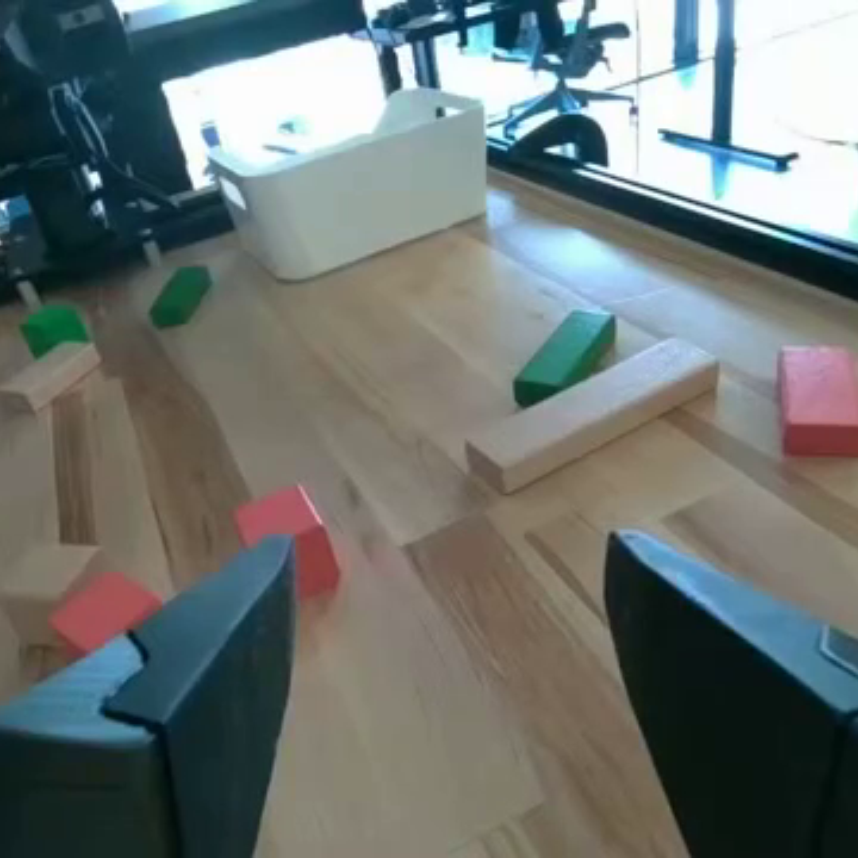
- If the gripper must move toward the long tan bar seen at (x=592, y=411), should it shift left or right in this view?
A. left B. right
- B
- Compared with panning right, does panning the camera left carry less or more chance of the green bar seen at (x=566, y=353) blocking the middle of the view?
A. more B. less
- B
